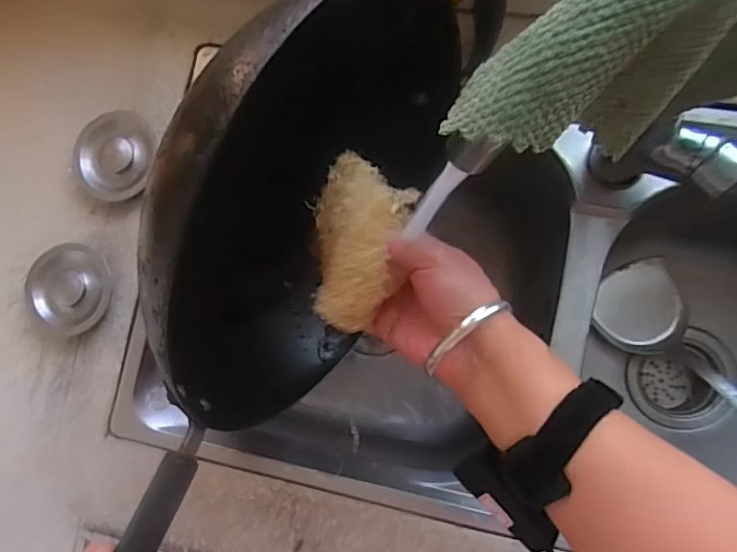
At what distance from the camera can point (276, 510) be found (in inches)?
18.03

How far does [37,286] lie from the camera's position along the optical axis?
1.642ft

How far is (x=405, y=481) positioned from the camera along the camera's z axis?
0.472 metres

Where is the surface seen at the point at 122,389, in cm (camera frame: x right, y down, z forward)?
(-22.6, 10.4, 49.0)

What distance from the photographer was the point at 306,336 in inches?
21.53

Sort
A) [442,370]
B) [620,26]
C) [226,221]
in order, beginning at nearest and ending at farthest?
[620,26]
[442,370]
[226,221]

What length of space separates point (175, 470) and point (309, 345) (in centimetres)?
20.1

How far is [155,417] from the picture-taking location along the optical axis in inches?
19.05

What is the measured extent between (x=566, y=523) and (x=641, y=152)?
0.287m

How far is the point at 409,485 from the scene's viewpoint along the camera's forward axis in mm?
468

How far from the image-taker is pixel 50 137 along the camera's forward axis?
1.772 feet

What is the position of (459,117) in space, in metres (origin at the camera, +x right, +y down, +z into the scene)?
(0.034, -0.061, 0.240)

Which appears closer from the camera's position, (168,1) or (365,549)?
(365,549)

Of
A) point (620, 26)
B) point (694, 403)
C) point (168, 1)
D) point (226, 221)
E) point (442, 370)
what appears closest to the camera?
point (620, 26)

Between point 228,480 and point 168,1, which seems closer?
point 228,480

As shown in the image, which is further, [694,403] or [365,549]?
[694,403]

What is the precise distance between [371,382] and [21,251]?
39.6cm

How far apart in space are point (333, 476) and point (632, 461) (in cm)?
25.6

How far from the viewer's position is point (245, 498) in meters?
0.461

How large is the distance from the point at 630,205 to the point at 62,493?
562 millimetres

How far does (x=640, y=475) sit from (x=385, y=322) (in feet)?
0.558

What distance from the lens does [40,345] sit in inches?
19.74

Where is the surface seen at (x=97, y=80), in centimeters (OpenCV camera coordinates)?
(-26.9, -19.0, 56.1)
